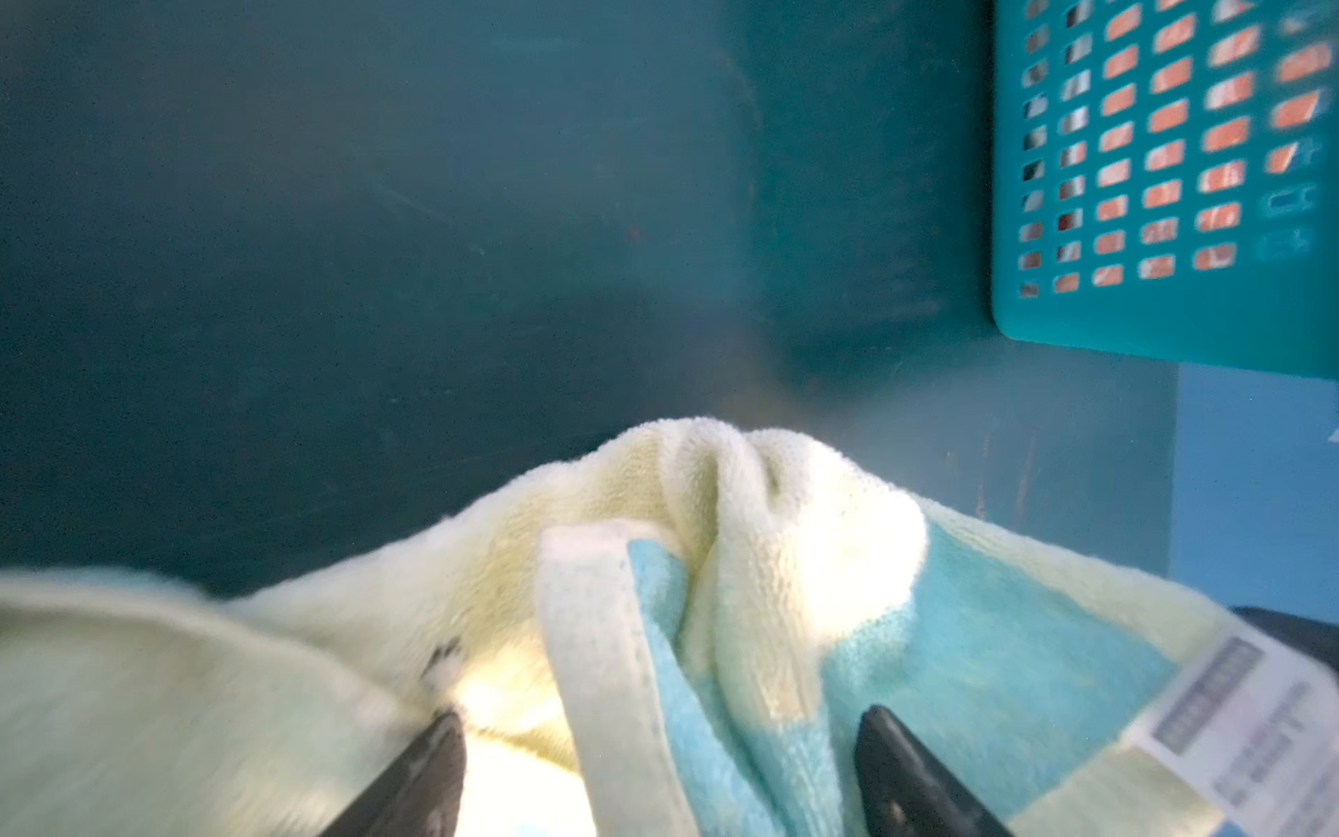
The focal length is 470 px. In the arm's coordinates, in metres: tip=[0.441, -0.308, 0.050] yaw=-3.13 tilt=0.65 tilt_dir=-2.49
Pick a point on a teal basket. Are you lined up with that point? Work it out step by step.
Teal basket: at (1169, 213)
Where the gripper would land if lowered vertically: (658, 715)
Offset right in the image ≈ 0.166 m
Offset up in the image ≈ 0.112 m
Image right, in the arm's axes = (cos(yaw), sin(yaw)) = (cos(-3.13), sin(-3.13)) = (-1.000, -0.012)
Image up, in the arm's axes = (-sin(yaw), cos(yaw)) = (0.012, -1.000)
Move = offset right × image right + offset up × image up = 0.166 × (-1.000, -0.012) + 0.112 × (0.012, -1.000) = (-0.165, -0.114) m
Goal = tip + move = (0.441, -0.308) + (-0.165, -0.114) = (0.276, -0.422) m
Distance to move = √((-0.165)² + (-0.114)²) = 0.201 m
Lined up (within 0.02 m)? 0.201 ≥ 0.02, so no
